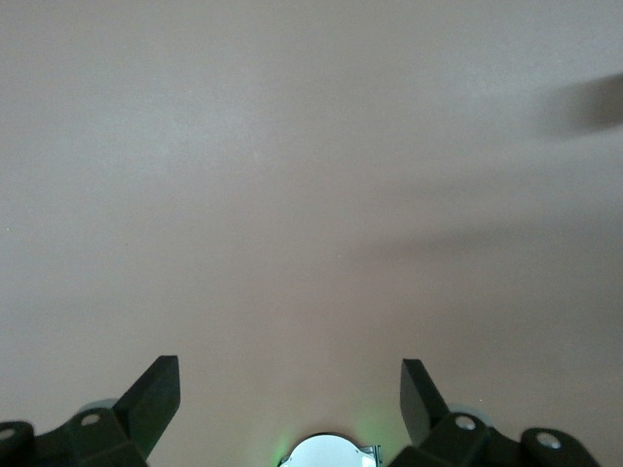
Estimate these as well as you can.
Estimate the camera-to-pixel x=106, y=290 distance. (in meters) Estimated at 0.649 meters.
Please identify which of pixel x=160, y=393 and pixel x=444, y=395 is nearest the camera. It's pixel x=160, y=393.
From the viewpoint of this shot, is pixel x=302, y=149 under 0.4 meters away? no
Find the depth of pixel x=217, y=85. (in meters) That's 0.576 meters.
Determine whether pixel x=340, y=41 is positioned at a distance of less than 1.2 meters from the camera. yes
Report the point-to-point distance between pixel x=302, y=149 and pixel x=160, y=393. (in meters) Approximately 0.506 meters.
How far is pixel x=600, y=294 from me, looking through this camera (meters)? Pixel x=600, y=294 sits about 0.650 meters away.
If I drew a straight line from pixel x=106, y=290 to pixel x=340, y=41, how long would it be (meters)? Somewhere around 0.562 meters.
